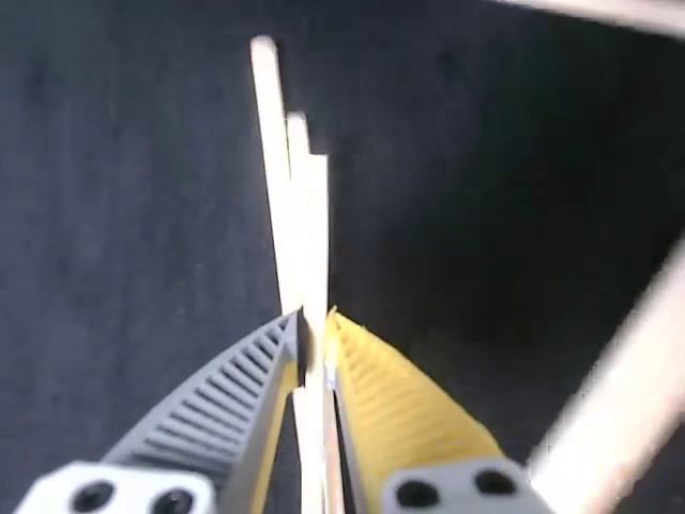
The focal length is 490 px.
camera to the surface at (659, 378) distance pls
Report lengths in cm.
13.5 cm
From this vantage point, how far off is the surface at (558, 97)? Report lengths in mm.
112 mm
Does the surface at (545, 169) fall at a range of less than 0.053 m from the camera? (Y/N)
N
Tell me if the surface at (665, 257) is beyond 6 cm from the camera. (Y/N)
Y
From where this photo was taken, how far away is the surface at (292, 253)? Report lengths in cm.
12.6 cm
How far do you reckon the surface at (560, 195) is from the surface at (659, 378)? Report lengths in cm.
6.2 cm
